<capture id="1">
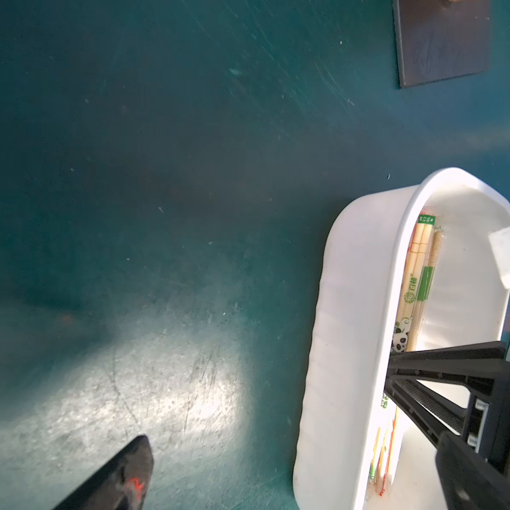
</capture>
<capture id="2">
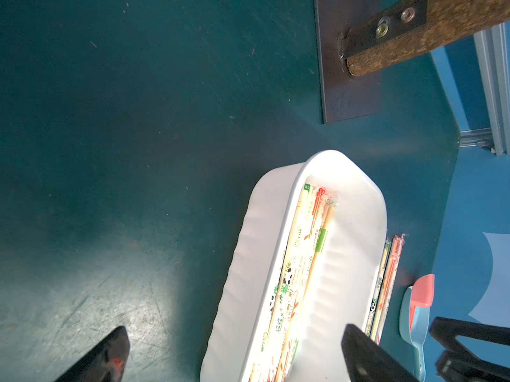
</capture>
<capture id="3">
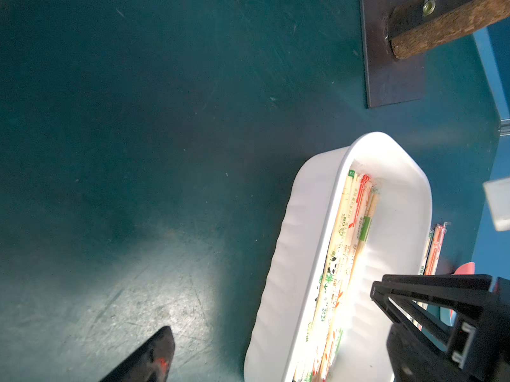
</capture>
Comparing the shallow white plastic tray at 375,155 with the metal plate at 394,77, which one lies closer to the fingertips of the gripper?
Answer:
The shallow white plastic tray
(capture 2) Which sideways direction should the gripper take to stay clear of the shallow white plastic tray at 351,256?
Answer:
Left
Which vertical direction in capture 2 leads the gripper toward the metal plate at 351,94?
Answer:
Up
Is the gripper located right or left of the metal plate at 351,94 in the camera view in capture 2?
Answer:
Left
